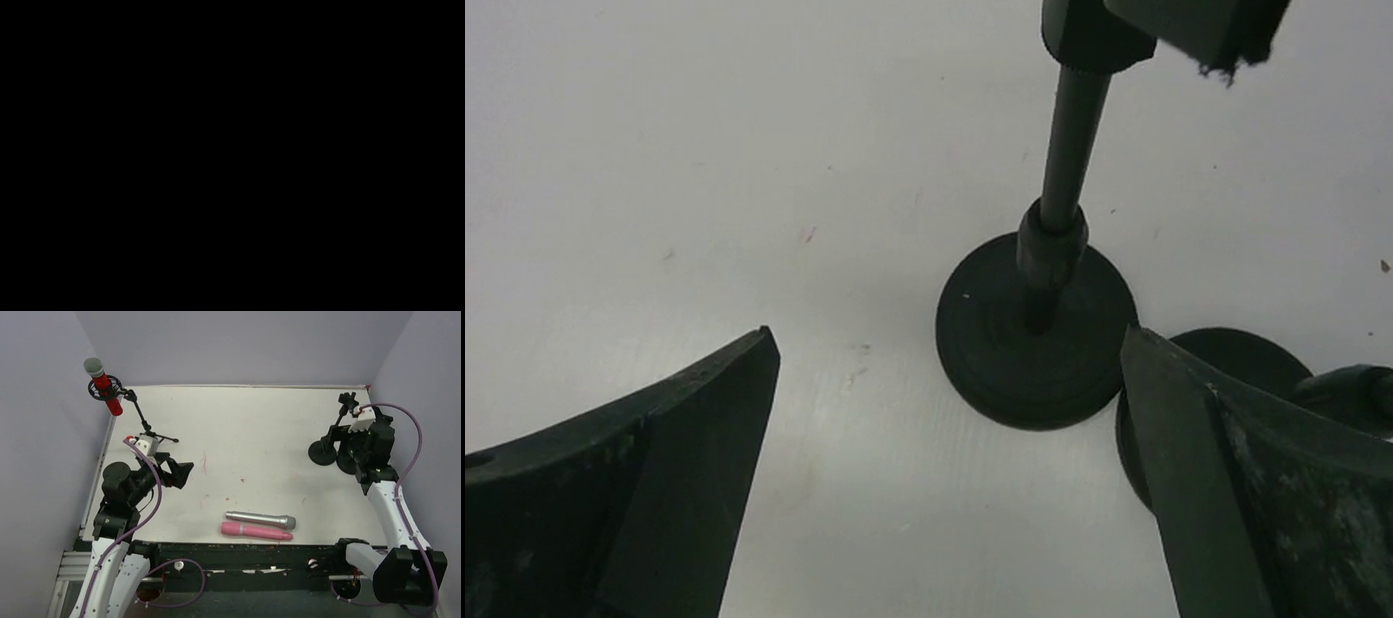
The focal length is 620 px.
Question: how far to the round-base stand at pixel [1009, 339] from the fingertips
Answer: 181mm

